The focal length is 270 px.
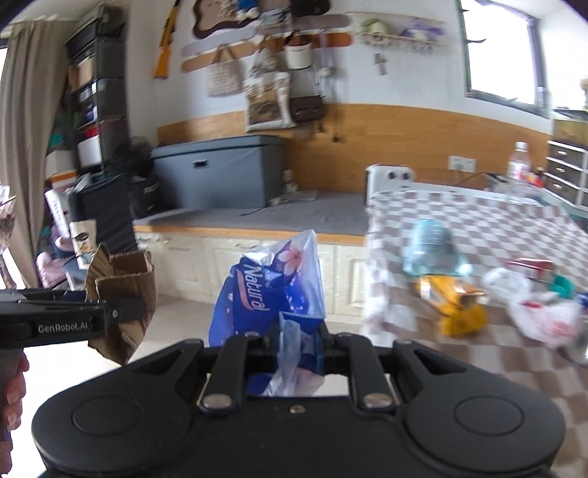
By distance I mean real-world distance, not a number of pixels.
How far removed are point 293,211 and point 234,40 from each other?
127.4 cm

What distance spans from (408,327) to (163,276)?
5.502 ft

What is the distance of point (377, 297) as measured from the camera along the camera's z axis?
0.344 metres

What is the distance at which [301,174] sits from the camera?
1690mm

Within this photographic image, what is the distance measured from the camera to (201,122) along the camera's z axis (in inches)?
66.75

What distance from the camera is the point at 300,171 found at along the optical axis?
1679 mm

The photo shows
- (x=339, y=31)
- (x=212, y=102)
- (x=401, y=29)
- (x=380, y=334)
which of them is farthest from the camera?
(x=212, y=102)

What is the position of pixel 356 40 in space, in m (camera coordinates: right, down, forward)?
(0.328, -1.270, 1.230)

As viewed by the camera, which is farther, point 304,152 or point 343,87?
point 304,152

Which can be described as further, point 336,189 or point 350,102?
point 336,189

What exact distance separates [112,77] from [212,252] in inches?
57.03

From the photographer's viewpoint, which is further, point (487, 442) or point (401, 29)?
point (401, 29)

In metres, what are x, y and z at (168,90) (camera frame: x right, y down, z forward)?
(-1.007, -1.252, 1.621)

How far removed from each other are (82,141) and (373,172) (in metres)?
1.972

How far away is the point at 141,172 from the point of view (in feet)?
4.783

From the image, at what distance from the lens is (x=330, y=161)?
161.1 centimetres

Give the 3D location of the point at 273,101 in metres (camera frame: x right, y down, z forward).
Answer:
(-0.159, -0.901, 1.422)

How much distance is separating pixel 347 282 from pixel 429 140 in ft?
3.228

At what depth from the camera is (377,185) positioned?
47.53 inches

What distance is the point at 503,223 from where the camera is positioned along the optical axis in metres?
0.572

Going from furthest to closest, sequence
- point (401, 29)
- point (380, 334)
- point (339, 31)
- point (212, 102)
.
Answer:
point (212, 102) → point (339, 31) → point (401, 29) → point (380, 334)

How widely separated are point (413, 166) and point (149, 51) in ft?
6.948

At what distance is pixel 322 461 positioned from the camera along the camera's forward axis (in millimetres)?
39
